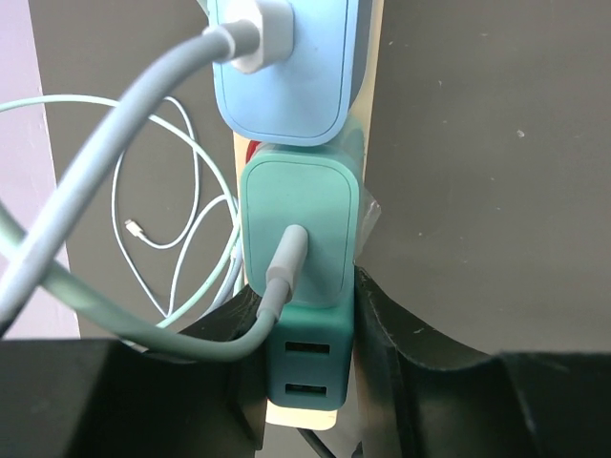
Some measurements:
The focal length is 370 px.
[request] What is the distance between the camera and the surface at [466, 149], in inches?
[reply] Maybe 7.0 inches.
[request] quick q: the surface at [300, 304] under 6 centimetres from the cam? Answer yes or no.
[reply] no
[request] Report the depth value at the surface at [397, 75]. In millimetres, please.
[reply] About 193 millimetres.
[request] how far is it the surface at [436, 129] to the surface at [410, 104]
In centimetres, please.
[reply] Best guess: 1.9 centimetres.
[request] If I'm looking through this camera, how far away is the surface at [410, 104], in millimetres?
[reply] Maybe 191 millimetres.
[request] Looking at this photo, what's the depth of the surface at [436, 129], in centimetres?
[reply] 18.5 centimetres.
